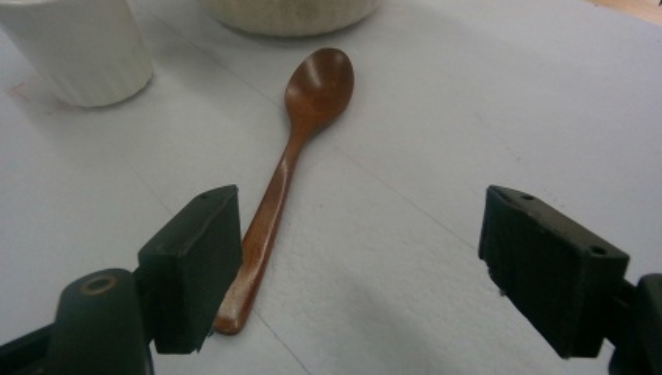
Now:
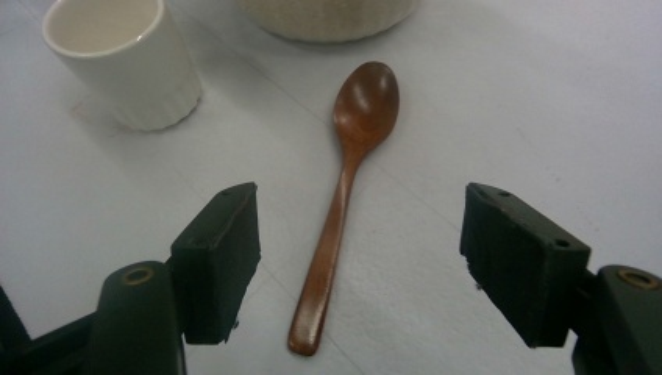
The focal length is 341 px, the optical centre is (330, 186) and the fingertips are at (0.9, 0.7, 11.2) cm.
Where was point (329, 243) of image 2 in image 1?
[267, 212]
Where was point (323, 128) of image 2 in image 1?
[275, 110]
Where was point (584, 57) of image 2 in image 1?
[539, 57]
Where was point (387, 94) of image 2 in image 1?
[342, 77]
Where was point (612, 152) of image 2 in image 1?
[573, 136]
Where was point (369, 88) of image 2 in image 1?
[323, 71]
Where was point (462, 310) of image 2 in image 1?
[418, 287]
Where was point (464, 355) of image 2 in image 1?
[419, 337]
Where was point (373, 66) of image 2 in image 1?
[329, 51]
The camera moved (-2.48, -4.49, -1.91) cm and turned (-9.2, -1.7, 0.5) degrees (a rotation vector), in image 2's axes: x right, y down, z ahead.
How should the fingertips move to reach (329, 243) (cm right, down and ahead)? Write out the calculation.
In image 1: (267, 212)
Lens distortion: small
Without the rotation = (267, 212) rotated by (9.2, 1.7, -0.5) degrees = (277, 158)
Parallax in y = 158 - 243 = -85 px
Pixels from centre = 158 - 186 = -28 px
Depth = (focal length · move down - pixels from centre · move ahead) / parallax = (341 · (-4.49) - (-28) · (-1.91)) / (-85) = (-1531.09 - 53.48) / (-85) = -1584.57 / (-85) = 18.6 cm
Right of the camera = (x - centre x) · depth / focal length = (329 - 330) · 18.6 / 341 = -0.1 cm
Down from the camera = (y - centre y) · depth / focal length = (243 - 186) · 18.6 / 341 = 3.1 cm
Offset = (right, down, depth) - fingertips = (-0.1, 3.1, 18.6) - (0.9, 0.7, 11.2) = (-1.0, 2.4, 7.4) cm
If I closed now, would that point be between the fingertips? no
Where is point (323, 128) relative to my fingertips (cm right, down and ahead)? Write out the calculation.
In image 1: (275, 110)
Lens distortion: small
Without the rotation = (275, 110) rotated by (9.2, 1.7, -0.5) degrees = (282, 51)
Parallax in y = 51 - 128 = -77 px
Pixels from centre = 51 - 186 = -135 px
Depth = (focal length · move down - pixels from centre · move ahead) / parallax = (341 · (-4.49) - (-135) · (-1.91)) / (-77) = (-1531.09 - 257.85) / (-77) = -1788.94 / (-77) = 23.2 cm
Right of the camera = (x - centre x) · depth / focal length = (323 - 330) · 23.2 / 341 = -0.5 cm
Down from the camera = (y - centre y) · depth / focal length = (128 - 186) · 23.2 / 341 = -3.9 cm
Offset = (right, down, depth) - fingertips = (-0.5, -3.9, 23.2) - (0.9, 0.7, 11.2) = (-1.4, -4.6, 12.0) cm
If I closed now, would that point be between the fingertips? no
